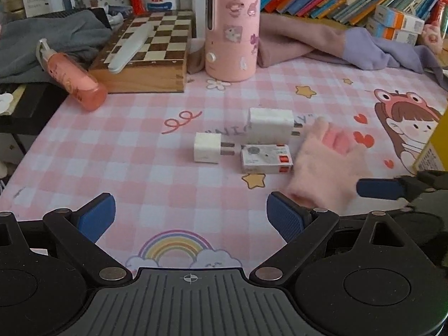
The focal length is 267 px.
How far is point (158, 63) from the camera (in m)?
0.368
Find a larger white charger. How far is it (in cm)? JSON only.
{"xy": [271, 123], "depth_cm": 28.1}
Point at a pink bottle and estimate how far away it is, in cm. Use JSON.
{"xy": [73, 80], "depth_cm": 34.8}
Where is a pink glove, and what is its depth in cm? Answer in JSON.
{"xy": [327, 167], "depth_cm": 25.9}
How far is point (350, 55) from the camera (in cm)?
43.7
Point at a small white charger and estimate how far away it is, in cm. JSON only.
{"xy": [209, 148], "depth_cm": 28.0}
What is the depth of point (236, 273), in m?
0.060
